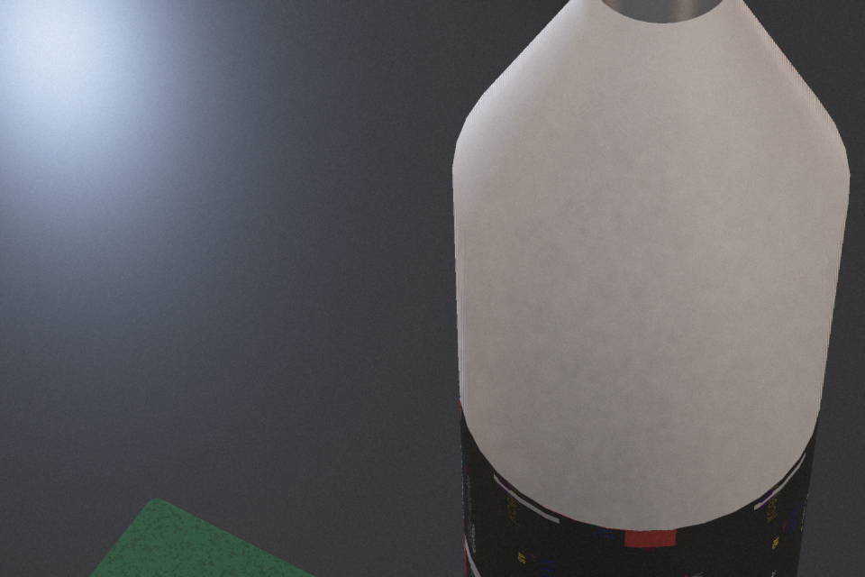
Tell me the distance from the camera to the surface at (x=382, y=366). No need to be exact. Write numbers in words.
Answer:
eight hundred eighty millimetres
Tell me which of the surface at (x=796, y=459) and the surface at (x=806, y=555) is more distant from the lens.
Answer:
the surface at (x=806, y=555)
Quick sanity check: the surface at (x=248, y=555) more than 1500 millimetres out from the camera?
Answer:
nope
